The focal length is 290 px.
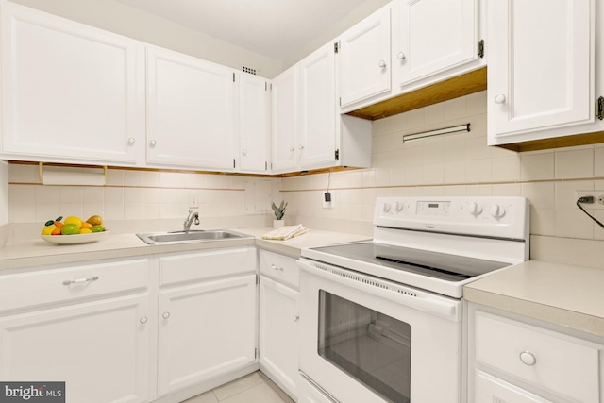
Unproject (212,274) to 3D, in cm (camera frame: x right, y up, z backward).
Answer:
(-55, -45, -177)

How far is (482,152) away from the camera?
4.59 ft

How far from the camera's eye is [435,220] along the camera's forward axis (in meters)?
1.44

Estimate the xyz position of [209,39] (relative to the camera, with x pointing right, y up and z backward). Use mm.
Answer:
(-787, 1374, -2439)

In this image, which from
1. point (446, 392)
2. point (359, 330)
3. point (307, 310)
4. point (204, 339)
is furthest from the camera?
point (204, 339)

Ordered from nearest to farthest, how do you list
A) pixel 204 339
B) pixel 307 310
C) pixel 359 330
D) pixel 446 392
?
pixel 446 392 → pixel 359 330 → pixel 307 310 → pixel 204 339

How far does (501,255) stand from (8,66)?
250 centimetres

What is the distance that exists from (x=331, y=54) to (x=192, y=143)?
43.9 inches

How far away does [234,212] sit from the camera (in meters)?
2.54

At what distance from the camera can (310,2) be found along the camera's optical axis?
6.63 ft

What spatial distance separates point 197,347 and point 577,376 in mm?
1711

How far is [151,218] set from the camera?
2164 mm

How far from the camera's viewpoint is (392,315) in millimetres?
1030

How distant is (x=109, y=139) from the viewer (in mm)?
1733

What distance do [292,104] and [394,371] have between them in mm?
1798

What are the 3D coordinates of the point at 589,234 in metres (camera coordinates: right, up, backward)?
(1.09, -0.13, -1.10)

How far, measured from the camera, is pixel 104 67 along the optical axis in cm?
171

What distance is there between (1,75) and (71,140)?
0.39 meters

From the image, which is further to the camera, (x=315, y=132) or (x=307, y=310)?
(x=315, y=132)

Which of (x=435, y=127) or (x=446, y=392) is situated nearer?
(x=446, y=392)

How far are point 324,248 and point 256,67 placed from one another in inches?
79.7

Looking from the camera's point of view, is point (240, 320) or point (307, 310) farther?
point (240, 320)

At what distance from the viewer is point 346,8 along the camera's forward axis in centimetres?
209
